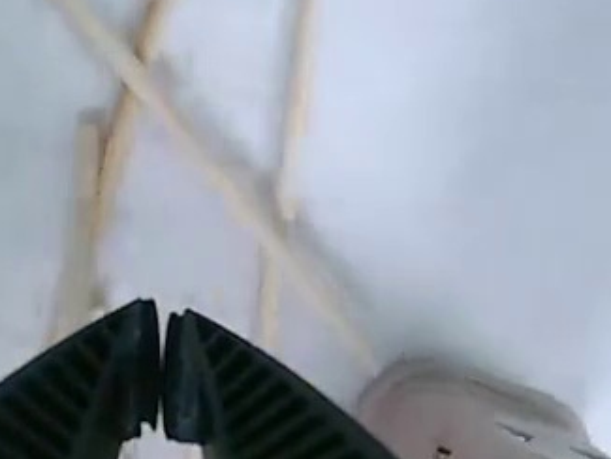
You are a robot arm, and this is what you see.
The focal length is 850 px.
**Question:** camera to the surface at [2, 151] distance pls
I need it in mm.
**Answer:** 188mm

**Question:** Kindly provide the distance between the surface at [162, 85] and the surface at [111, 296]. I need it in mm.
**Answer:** 52mm

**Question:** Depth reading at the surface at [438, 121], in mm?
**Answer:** 215mm

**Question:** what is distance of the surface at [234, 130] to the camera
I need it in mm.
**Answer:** 199mm

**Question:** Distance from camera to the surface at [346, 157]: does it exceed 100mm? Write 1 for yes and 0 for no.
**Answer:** 1

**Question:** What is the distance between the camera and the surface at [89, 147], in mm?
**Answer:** 193mm

